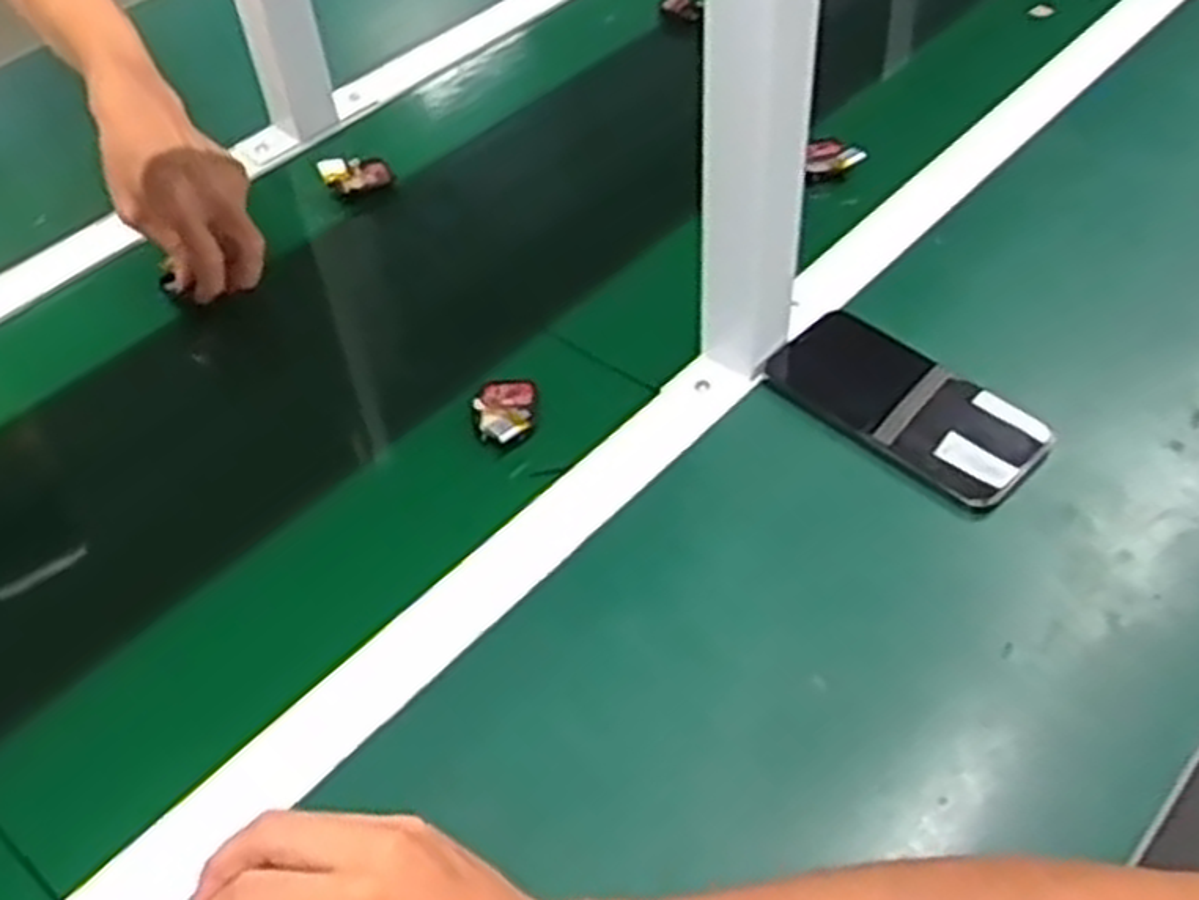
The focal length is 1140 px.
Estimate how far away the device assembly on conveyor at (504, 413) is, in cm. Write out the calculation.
Edge pixels: (503, 380), (503, 448)
Real span ≈ 4.2 cm
Span in pixels = 448 − 380 = 68 px
Distance from the camera = focal length × real span / span in pixels = 1140 × 4.2 / 68 = 70.4 cm
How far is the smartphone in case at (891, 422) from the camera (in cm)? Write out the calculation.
Edge pixels: (790, 341), (1024, 481)
Real span ≈ 16.2 cm
Span in pixels = √((1024 − 790)² + (481 − 341)²) = 273 px
Distance from the camera = focal length × real span / span in pixels = 1140 × 16.2 / 273 = 67.6 cm
